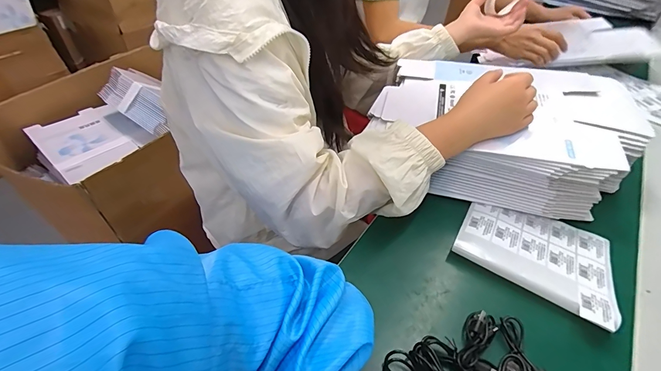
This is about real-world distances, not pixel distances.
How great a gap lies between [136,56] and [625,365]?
118.5 centimetres

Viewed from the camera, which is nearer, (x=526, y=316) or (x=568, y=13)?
(x=526, y=316)

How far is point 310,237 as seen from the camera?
0.43m

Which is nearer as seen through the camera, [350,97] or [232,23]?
[232,23]

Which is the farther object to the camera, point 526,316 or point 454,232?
point 454,232

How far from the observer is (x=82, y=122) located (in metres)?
0.86

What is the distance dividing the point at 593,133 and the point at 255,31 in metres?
0.44

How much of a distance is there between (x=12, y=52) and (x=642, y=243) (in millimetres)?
1884

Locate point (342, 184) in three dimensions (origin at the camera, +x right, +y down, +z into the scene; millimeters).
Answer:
(14, -1, 391)

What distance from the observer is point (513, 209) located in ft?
1.53

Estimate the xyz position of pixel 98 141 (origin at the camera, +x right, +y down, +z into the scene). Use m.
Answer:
(-0.548, -0.104, 0.807)

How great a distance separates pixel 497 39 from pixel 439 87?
313 mm

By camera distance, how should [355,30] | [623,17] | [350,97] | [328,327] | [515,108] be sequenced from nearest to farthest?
[328,327] < [515,108] < [355,30] < [350,97] < [623,17]

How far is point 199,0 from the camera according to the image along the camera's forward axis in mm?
327

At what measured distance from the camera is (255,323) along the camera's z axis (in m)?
0.25

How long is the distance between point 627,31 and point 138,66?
1.26 meters

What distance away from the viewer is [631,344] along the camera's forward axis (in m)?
0.34

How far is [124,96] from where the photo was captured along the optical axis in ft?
2.67

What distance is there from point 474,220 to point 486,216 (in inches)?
0.83

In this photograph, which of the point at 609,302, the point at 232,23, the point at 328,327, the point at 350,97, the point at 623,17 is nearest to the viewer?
the point at 328,327

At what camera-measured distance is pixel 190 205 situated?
0.81 m

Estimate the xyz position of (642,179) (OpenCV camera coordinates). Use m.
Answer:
(0.477, -0.009, 0.522)

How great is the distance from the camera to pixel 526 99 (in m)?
0.42
